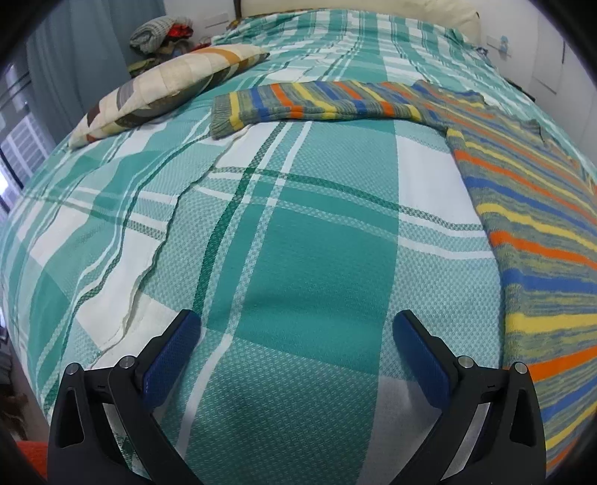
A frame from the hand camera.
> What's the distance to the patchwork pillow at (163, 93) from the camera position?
The patchwork pillow at (163, 93) sits about 21.6 cm away.
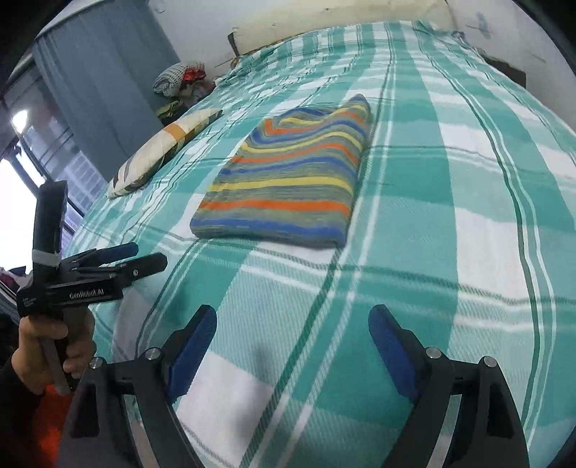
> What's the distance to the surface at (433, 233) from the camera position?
The surface at (433, 233) sits about 14.8 cm away.
